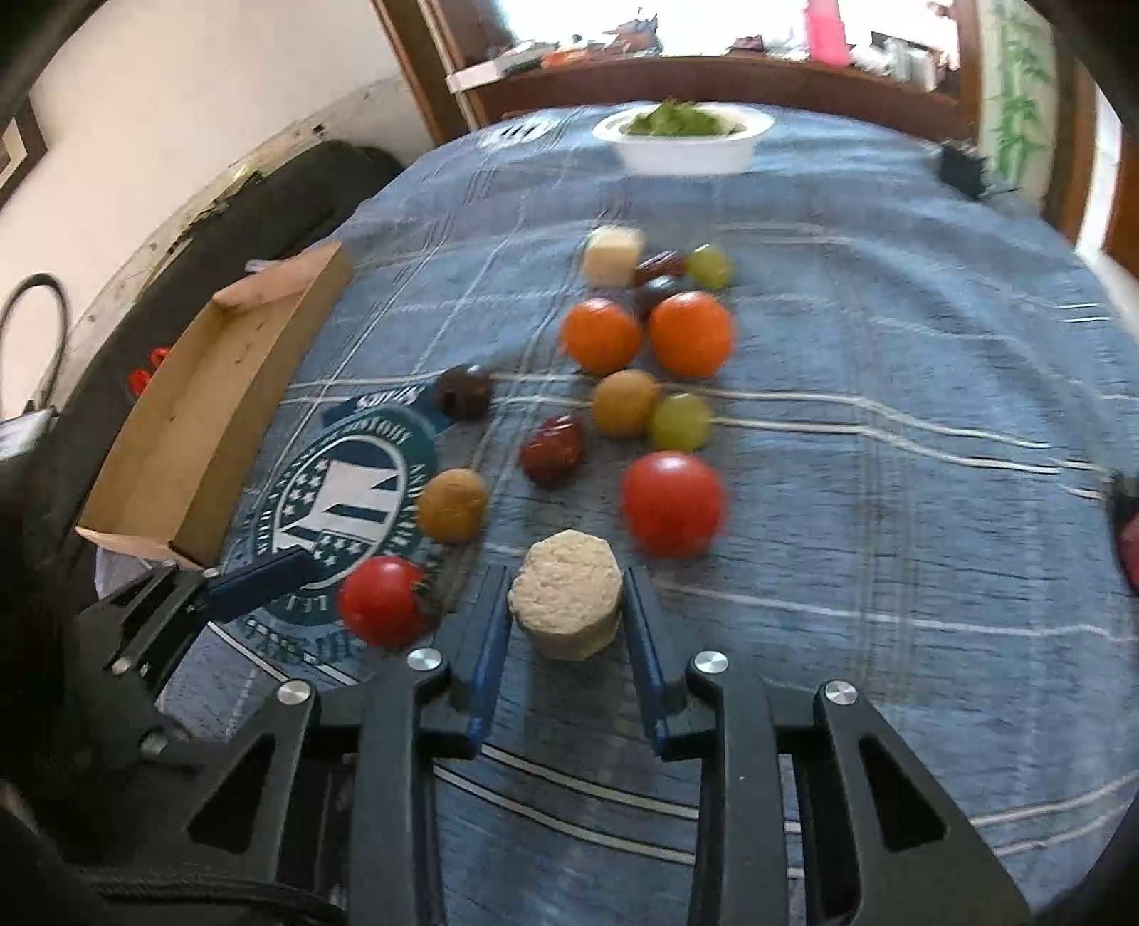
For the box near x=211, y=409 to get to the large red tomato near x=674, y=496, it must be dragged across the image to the right.
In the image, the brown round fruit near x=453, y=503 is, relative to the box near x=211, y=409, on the right.
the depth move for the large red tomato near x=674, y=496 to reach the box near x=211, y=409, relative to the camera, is farther
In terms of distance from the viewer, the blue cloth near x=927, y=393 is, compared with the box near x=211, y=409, closer.
